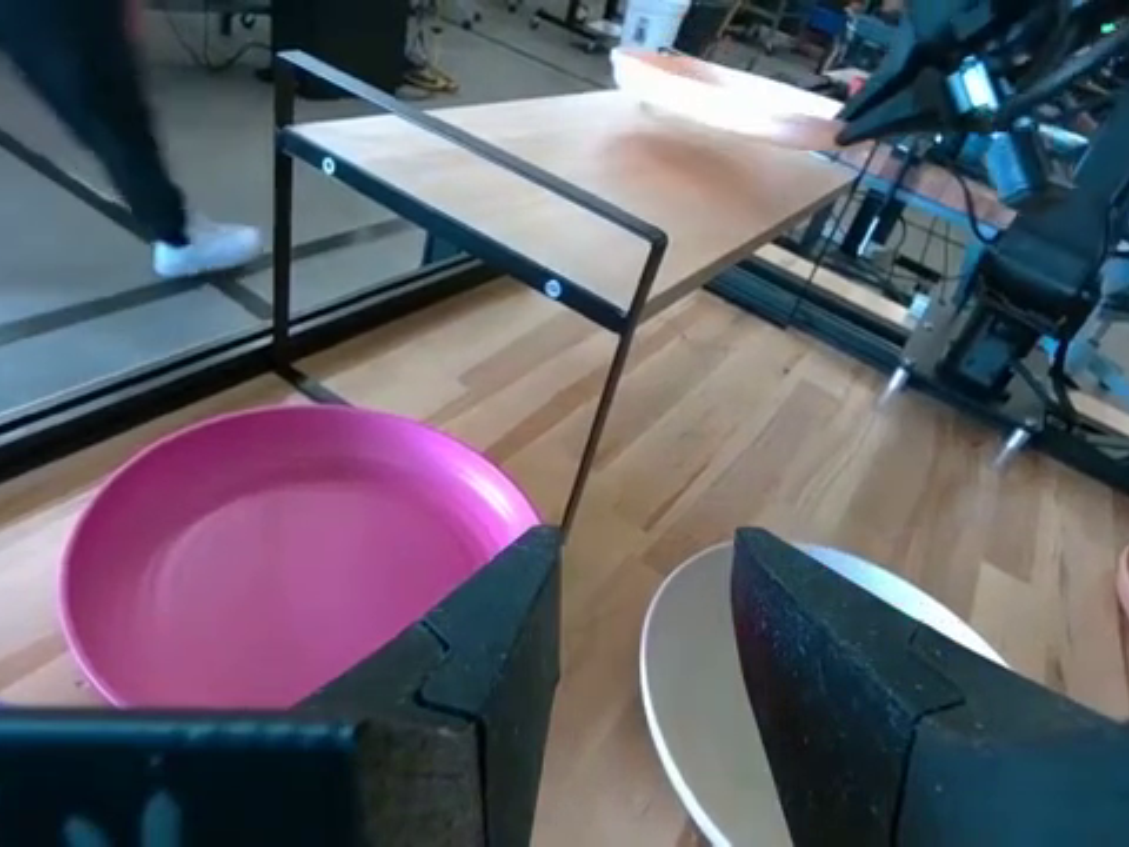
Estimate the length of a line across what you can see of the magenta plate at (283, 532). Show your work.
Real span ≈ 18.7 cm
Edge pixels: (87, 676), (427, 428)
Span in the image = √((427 - 87)² + (676 - 428)²) = 421 px
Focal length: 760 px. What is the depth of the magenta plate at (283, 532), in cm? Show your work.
Distance = focal length · real span / span in the image = 760 · 18.7 / 421 = 33.8 cm
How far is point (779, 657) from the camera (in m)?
0.086
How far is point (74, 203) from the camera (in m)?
2.199
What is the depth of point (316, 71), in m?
0.337
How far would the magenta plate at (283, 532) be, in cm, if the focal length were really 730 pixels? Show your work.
Distance = focal length · real span / span in the image = 730 · 18.7 / 421 = 32.4 cm
